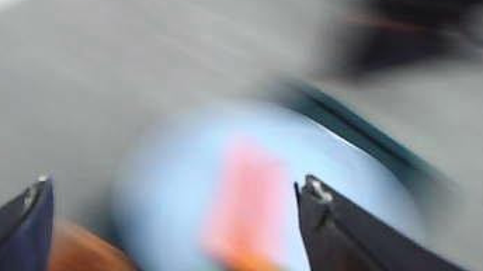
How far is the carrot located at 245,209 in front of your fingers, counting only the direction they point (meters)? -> Still 0.322 m.
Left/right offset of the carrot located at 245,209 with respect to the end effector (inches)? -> 2.1 in right to line up with the carrot located at 245,209.
